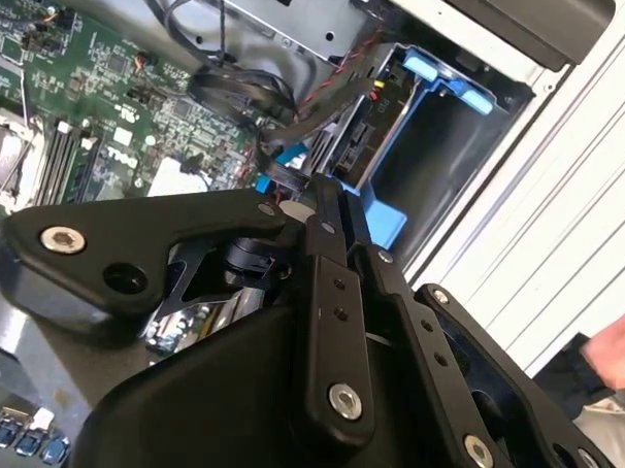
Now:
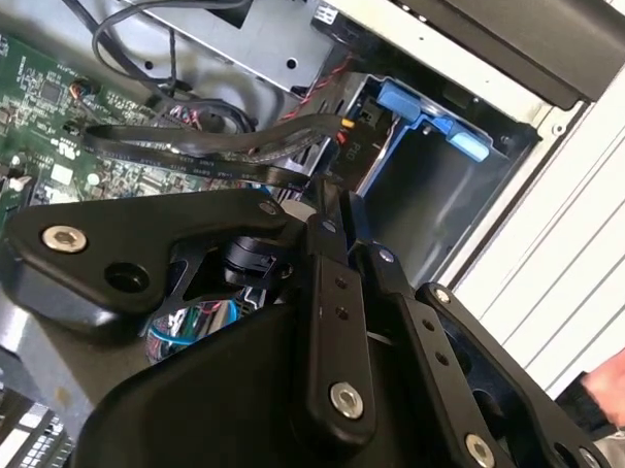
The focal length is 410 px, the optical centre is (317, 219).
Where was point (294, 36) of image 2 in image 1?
[333, 13]
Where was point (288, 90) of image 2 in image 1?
[326, 59]
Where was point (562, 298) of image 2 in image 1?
[566, 258]
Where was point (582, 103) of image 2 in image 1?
[568, 66]
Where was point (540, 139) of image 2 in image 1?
[534, 96]
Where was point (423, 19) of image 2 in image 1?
out of view
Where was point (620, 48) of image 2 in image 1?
[599, 21]
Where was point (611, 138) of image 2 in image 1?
[614, 109]
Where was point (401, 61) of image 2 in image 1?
[423, 32]
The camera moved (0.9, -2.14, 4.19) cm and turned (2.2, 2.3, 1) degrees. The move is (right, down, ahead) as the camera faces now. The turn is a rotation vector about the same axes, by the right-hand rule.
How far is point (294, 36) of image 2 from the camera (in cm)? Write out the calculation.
In image 1: (333, 13)
Lens distortion: small
Corrected for the turn = (333, 13) rotated by (-2.2, -2.3, -1) degrees = (313, 32)
Shift in x = 313 - 294 = 19 px
Pixels from centre = 313 - 317 = -4 px
Depth = (focal length * move right - pixels from centre * move ahead) / shift = (410 * 0.9 - (-4) * 4.19) / 19 = (369 - (-16.76)) / 19 = 385.76 / 19 = 20.3 cm
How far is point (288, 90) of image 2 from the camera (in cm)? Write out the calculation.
In image 1: (326, 59)
Lens distortion: small
Corrected for the turn = (326, 59) rotated by (-2.2, -2.3, -1) degrees = (307, 77)
Shift in x = 307 - 288 = 19 px
Pixels from centre = 307 - 317 = -10 px
Depth = (focal length * move right - pixels from centre * move ahead) / shift = (410 * 0.9 - (-10) * 4.19) / 19 = (369 - (-41.9)) / 19 = 410.9 / 19 = 21.6 cm
